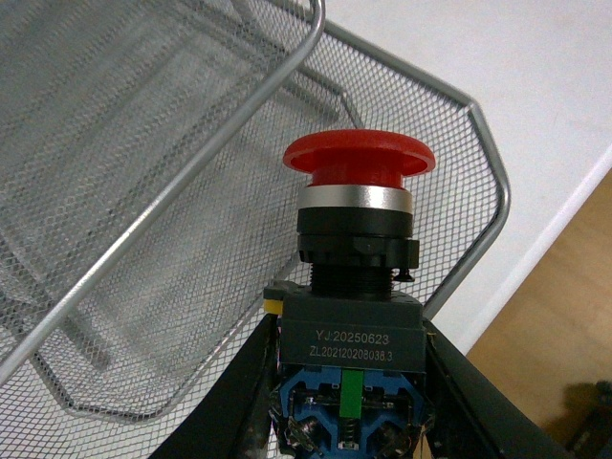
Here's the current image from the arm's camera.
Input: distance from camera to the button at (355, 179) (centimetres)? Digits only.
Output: 8.4
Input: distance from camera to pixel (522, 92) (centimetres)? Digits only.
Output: 24.8
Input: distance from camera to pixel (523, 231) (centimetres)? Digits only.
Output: 22.4
